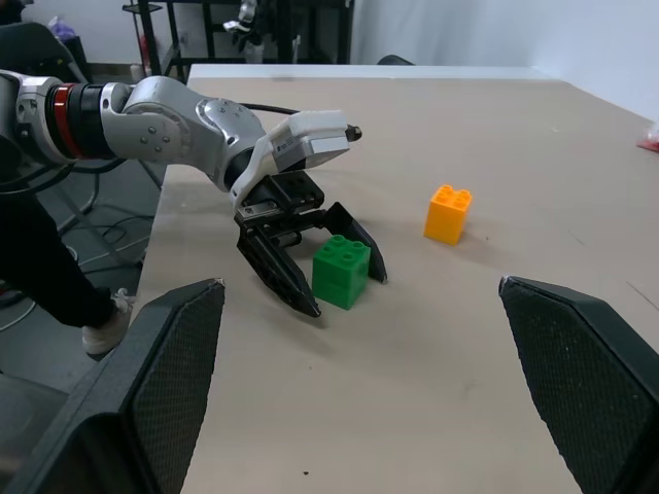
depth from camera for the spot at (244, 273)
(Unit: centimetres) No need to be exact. Around 30 cm.
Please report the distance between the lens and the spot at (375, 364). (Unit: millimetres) Around 244 mm.
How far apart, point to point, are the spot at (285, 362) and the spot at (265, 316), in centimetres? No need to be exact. Around 4 cm.
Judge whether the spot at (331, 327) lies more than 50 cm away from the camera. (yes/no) No.
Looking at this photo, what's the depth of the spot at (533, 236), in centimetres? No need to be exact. Around 37 cm.
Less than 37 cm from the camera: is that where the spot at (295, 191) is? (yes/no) Yes.
